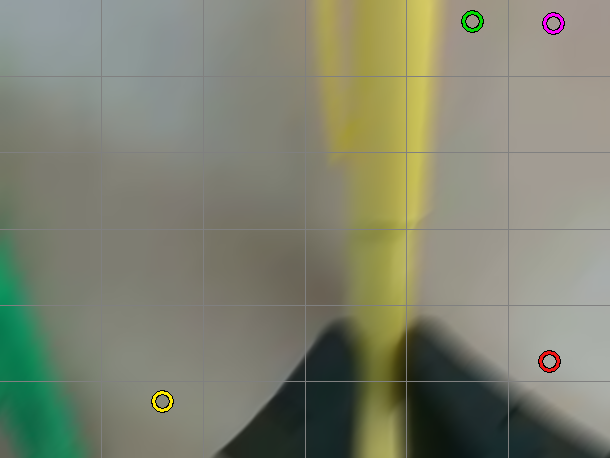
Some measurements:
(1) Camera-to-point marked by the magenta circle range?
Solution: 114 mm
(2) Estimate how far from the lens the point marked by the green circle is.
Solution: 113 mm
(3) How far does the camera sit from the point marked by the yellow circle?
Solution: 125 mm
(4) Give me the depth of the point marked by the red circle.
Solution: 130 mm
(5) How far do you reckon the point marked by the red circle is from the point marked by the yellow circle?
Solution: 82 mm
